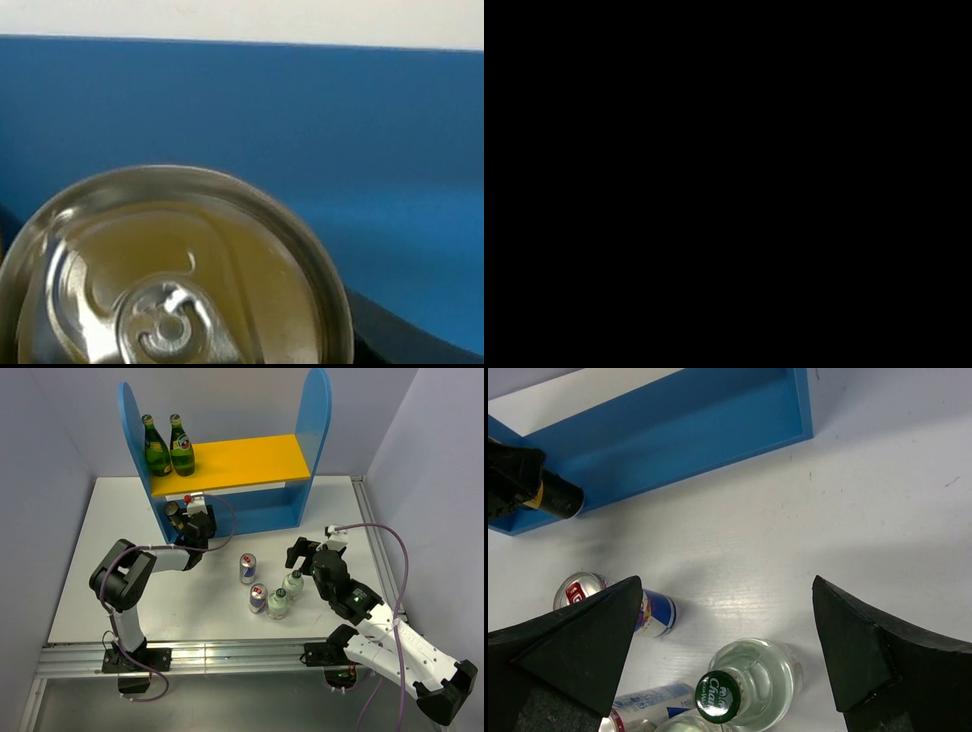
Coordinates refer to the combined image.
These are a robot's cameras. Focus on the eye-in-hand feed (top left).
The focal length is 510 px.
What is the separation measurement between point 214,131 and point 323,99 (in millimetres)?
66

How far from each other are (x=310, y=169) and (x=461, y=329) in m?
0.103

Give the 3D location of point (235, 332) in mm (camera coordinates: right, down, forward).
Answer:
(-1, 23, 78)

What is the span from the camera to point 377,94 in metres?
0.298

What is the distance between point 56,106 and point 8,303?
0.205 metres

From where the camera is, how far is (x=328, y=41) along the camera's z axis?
317 millimetres

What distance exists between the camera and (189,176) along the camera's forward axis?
0.297ft

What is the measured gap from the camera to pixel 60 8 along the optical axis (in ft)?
0.995

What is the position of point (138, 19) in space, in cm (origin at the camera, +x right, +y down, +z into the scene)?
(-6.3, -9.8, 30.7)

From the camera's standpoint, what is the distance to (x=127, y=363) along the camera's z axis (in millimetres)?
74

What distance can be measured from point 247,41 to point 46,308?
25.4 cm

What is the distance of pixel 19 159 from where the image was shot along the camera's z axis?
248 millimetres

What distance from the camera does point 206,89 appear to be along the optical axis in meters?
0.284

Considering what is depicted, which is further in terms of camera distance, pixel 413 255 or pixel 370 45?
pixel 370 45

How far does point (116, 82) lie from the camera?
27.7 centimetres

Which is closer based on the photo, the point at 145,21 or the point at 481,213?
the point at 481,213

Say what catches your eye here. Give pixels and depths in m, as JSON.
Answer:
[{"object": "dark can", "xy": [170, 332], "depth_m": 0.076}]

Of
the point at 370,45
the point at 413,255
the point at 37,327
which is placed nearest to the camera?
the point at 37,327
